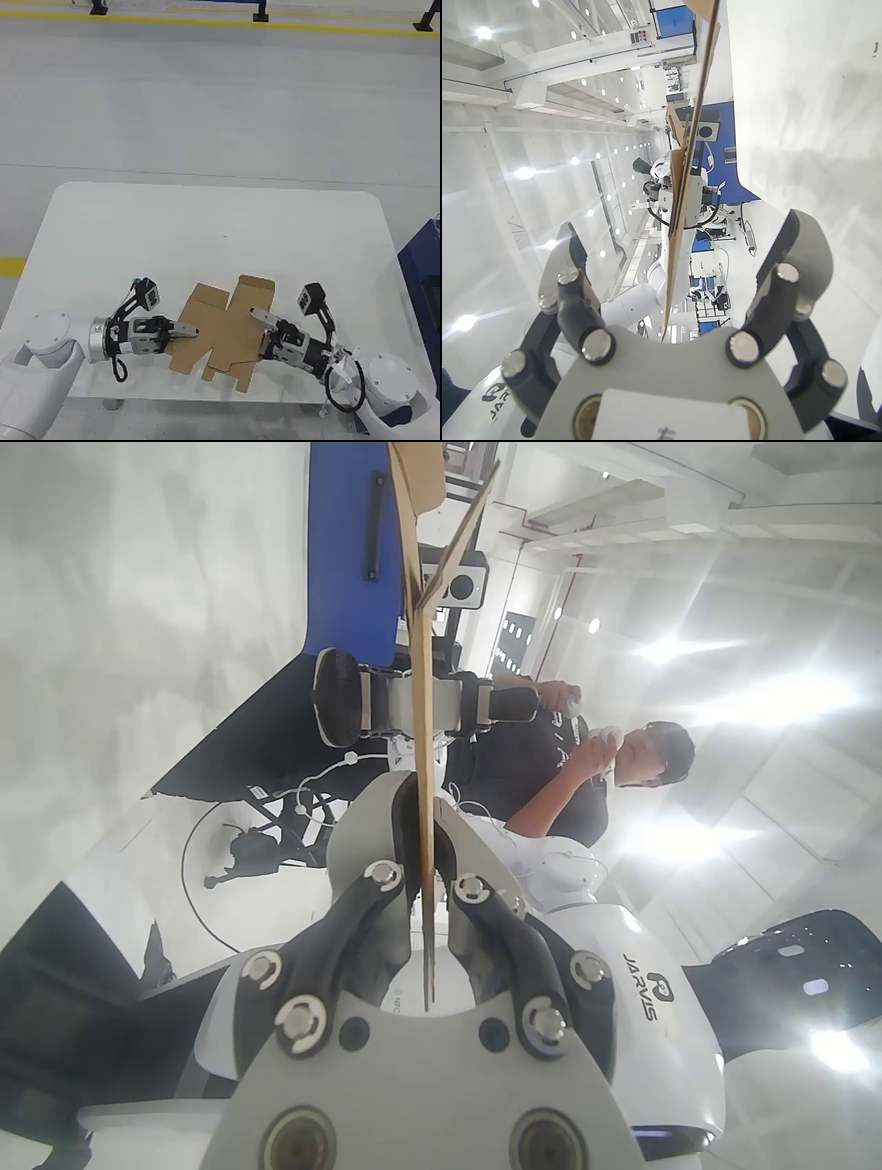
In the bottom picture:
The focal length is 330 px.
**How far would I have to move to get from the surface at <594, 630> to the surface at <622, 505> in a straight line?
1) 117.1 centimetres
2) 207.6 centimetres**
2)

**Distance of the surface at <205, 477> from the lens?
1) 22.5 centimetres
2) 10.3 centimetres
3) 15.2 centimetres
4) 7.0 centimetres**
1)

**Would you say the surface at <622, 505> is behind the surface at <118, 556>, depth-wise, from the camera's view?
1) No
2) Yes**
2)

